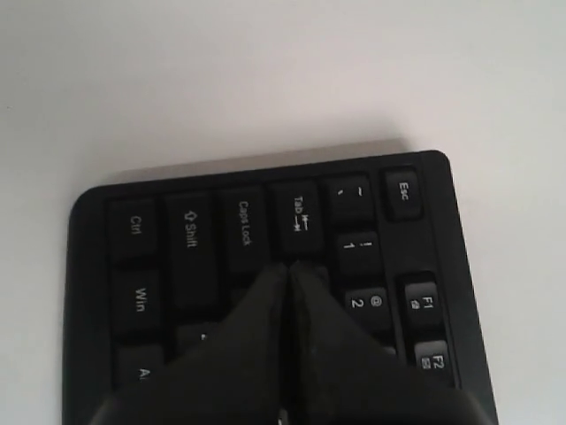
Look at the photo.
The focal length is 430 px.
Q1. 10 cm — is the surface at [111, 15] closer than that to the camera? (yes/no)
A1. No

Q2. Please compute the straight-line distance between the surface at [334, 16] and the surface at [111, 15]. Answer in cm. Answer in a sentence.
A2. The direct distance between the surface at [334, 16] and the surface at [111, 15] works out to 9.4 cm.

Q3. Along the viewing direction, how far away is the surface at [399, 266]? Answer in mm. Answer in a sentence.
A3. In this image, the depth of the surface at [399, 266] is roughly 152 mm.

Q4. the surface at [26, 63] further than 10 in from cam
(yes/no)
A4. No

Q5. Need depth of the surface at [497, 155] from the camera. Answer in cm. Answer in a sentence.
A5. The surface at [497, 155] is at a depth of 18.1 cm.

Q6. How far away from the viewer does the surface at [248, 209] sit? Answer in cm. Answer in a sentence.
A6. The distance from the camera to the surface at [248, 209] is 15.3 cm.

